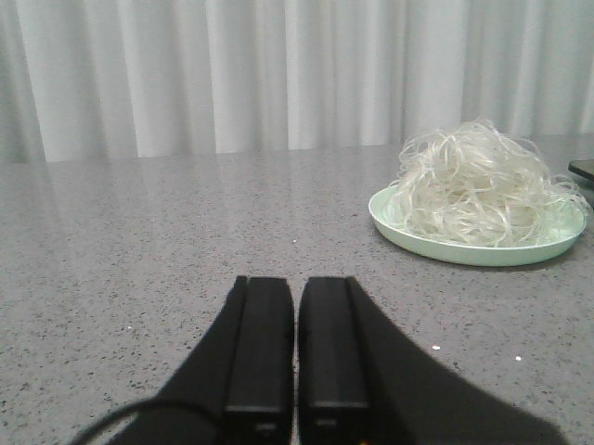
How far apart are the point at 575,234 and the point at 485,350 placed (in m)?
0.156

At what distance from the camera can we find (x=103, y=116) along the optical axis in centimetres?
78.0

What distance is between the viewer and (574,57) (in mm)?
796

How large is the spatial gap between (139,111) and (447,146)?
21.85 inches

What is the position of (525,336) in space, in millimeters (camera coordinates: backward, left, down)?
(-272, -135, 80)

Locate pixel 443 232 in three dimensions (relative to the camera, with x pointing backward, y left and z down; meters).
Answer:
(-0.371, -0.118, 0.025)

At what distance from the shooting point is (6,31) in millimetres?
727

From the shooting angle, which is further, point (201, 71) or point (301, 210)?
point (201, 71)

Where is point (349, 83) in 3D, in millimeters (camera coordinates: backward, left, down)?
(-790, -90, -205)

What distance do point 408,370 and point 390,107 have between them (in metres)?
0.763

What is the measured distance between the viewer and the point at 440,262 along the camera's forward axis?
1.199ft

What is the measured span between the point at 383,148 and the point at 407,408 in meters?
0.727

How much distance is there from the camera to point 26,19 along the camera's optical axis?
27.62 inches

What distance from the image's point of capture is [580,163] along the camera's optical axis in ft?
1.602

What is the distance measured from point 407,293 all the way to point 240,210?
235 millimetres

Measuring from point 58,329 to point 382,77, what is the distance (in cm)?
63.1

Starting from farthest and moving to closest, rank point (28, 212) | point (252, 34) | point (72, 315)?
1. point (252, 34)
2. point (28, 212)
3. point (72, 315)

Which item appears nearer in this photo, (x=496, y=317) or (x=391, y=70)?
(x=496, y=317)

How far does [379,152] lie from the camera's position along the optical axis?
2.456ft

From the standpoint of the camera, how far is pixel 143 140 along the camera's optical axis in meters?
0.777

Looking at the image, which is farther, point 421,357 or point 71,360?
point 71,360

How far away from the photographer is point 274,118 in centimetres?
79.7

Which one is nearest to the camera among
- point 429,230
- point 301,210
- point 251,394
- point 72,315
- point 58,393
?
point 251,394
